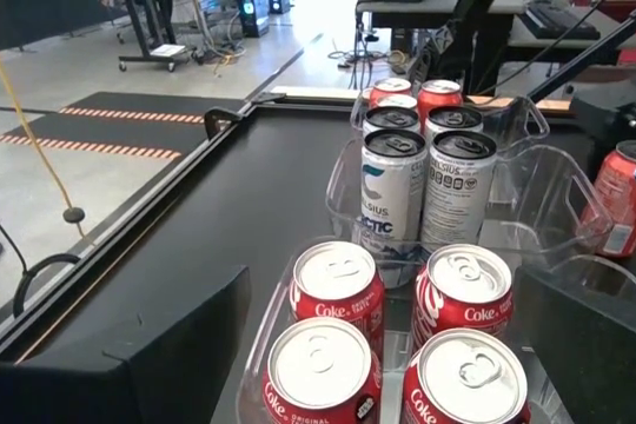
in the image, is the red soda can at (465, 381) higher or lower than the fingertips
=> In the image, the red soda can at (465, 381) appears lower than the fingertips.
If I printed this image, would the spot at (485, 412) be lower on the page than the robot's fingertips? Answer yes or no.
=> Yes.
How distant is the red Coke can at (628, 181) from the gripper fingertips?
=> It measures 382 mm.
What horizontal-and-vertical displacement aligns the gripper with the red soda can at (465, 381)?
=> Slide 44 mm to the right and 86 mm down.
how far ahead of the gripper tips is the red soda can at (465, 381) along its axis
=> I'd say 53 mm.
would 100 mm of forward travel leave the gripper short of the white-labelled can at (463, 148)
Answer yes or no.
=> yes
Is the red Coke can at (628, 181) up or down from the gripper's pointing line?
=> For pointing at the red Coke can at (628, 181), the required vertical shift in the gripper frame is down.
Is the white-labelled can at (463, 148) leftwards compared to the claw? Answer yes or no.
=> no
